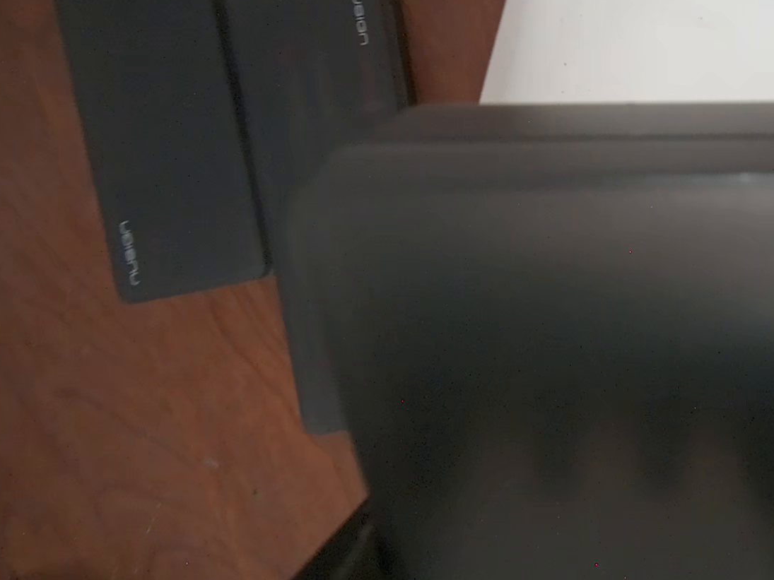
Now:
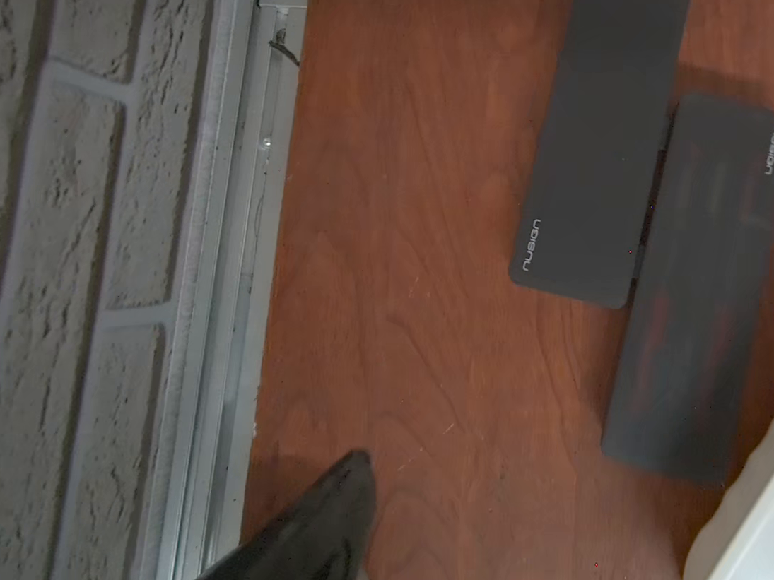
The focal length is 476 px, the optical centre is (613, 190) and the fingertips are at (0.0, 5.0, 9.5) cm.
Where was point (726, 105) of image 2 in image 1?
out of view
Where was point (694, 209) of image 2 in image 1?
[302, 124]
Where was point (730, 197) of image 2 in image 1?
[344, 90]
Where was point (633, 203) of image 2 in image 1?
[227, 150]
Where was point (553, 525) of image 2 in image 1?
[327, 510]
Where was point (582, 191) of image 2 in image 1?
[161, 164]
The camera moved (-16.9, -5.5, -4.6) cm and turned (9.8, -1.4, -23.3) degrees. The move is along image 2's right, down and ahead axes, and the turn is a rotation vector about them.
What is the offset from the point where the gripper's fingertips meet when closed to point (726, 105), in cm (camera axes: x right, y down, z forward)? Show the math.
Same point in image 1: out of view, so can't triangulate
Estimated depth ≈ 27.9 cm
Right of the camera ≈ 6.7 cm
Down from the camera ≈ -4.7 cm
Offset = (right, down, depth) − fingertips = (6.7, -4.7, 27.9) − (0.0, 5.0, 9.5) = (6.7, -9.7, 18.4) cm
Between the fingers? no
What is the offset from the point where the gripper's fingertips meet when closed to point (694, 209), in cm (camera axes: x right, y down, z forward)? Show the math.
Same point in image 1: (302, 124)
Lens distortion: small
Without the rotation = (302, 124) rotated by (-9.8, 1.4, 23.3) degrees = (360, 94)
Parallax in x = 360 − 694 = -334 px
Pixels from centre = 360 − 613 = -253 px
Depth = (focal length × move right − pixels from centre × move ahead) / parallax = (476 × (-16.9) − (-253) × (-4.6)) / (-334) = (-8044.4 − 1163.8) / (-334) = -9208.2 / (-334) = 27.6 cm
Right of the camera = (x − centre x) × depth / focal length = (694 − 613) × 27.6 / 476 = 4.7 cm
Down from the camera = (y − centre y) × depth / focal length = (209 − 190) × 27.6 / 476 = 1.1 cm
Offset = (right, down, depth) − fingertips = (4.7, 1.1, 27.6) − (0.0, 5.0, 9.5) = (4.7, -3.9, 18.1) cm
Between the fingers? no
